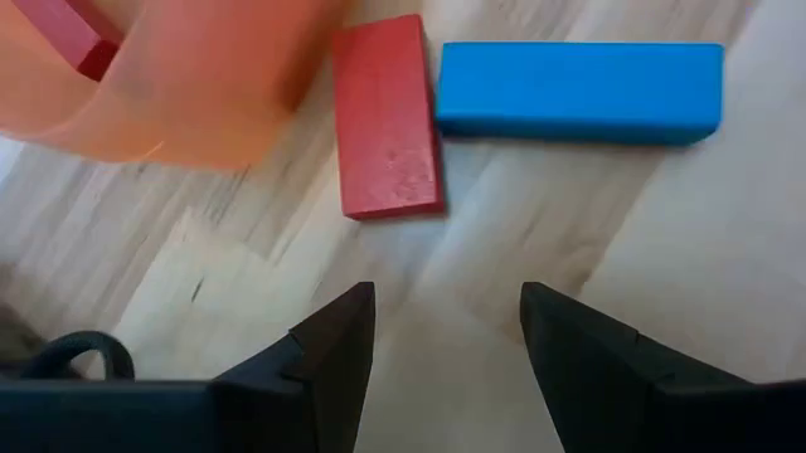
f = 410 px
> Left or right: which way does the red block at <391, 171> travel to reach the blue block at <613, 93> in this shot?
right
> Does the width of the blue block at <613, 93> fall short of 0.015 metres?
no
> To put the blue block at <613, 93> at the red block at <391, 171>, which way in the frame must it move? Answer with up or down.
down
